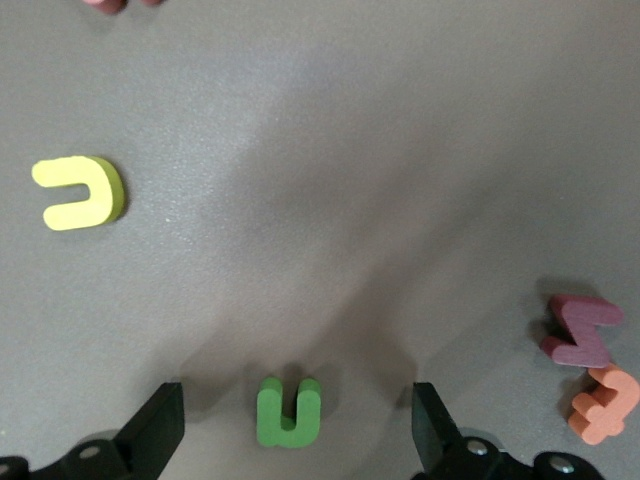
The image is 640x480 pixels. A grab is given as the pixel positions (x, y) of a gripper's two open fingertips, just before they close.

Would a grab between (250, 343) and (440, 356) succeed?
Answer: No

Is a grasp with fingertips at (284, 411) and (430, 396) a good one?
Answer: No

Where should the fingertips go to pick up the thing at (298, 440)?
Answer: [[230, 406], [347, 410]]

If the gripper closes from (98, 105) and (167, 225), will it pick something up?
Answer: No

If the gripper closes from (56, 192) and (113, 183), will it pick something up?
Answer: No

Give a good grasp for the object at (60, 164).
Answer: [[18, 197], [154, 188]]

